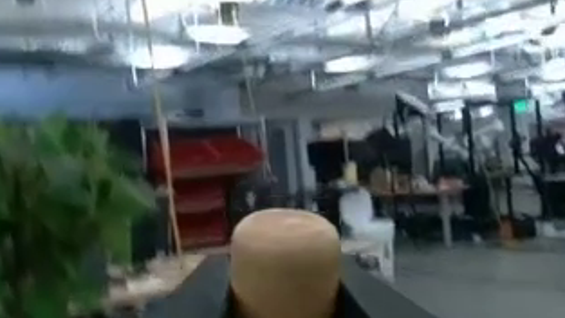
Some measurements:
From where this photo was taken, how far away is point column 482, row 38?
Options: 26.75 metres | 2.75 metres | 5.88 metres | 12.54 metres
5.88 metres
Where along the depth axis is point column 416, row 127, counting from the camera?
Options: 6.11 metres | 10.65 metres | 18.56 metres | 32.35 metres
6.11 metres
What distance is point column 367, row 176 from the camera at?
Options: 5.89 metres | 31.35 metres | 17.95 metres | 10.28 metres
5.89 metres
